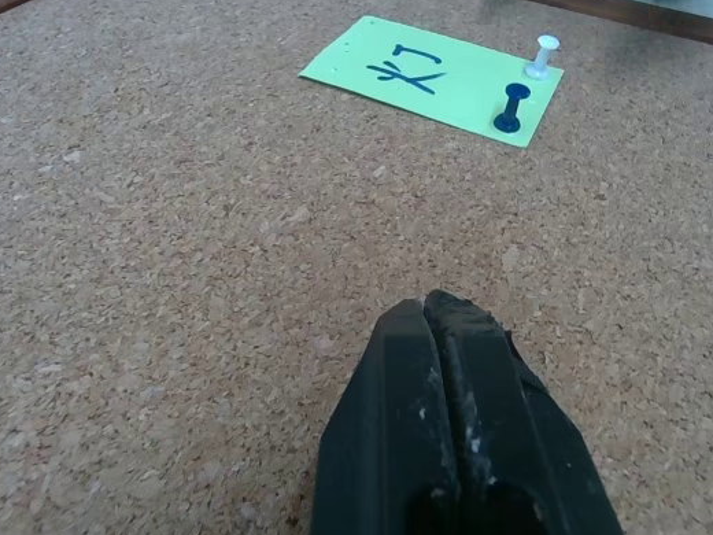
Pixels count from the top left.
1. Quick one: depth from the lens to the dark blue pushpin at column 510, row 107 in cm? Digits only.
14.8
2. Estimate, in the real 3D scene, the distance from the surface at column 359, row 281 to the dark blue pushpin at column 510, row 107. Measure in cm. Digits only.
7.2
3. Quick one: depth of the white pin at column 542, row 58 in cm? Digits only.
16.6
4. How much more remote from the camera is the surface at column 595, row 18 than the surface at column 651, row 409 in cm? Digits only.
10.6
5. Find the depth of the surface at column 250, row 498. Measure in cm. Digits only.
8.4
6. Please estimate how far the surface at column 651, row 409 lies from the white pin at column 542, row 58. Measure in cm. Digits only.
11.7
